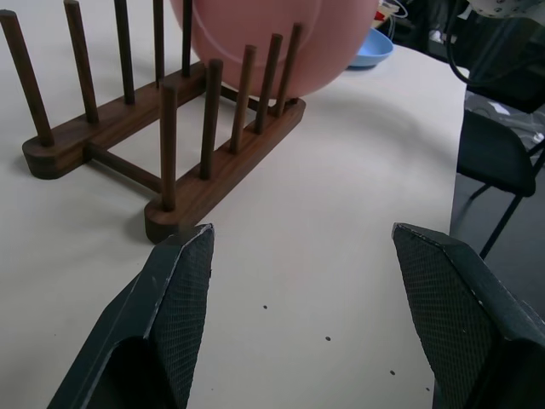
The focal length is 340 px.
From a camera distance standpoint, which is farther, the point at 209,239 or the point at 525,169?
the point at 525,169

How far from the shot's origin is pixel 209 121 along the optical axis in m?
0.196

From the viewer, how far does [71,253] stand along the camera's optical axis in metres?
0.183

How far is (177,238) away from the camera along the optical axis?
86mm

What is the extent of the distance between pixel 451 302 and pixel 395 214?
20.9cm

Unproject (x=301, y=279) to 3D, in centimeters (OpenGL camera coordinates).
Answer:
(1.6, -4.5, -20.5)

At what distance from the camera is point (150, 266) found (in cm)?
7.2

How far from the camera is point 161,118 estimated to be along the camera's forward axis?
0.520 feet

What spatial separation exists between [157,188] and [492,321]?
0.203 meters

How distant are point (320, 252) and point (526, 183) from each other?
3.535 ft

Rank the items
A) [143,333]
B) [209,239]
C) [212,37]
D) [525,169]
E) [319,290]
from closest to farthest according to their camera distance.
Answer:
1. [143,333]
2. [209,239]
3. [319,290]
4. [212,37]
5. [525,169]

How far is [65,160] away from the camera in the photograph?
0.223 metres

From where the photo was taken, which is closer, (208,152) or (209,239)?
(209,239)

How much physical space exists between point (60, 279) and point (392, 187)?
0.255 meters

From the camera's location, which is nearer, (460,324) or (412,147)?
(460,324)

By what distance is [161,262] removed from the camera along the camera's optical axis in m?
0.073

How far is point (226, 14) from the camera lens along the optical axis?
0.281 m

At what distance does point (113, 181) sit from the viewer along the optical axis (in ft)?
0.759

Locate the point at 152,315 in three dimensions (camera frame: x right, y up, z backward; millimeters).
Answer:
(-22, -20, -61)

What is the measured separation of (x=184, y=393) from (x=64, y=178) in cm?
20.3

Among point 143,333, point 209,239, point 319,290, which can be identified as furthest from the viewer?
point 319,290

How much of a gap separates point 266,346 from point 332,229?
10.1 cm

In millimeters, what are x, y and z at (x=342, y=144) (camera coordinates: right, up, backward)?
(67, 60, -331)
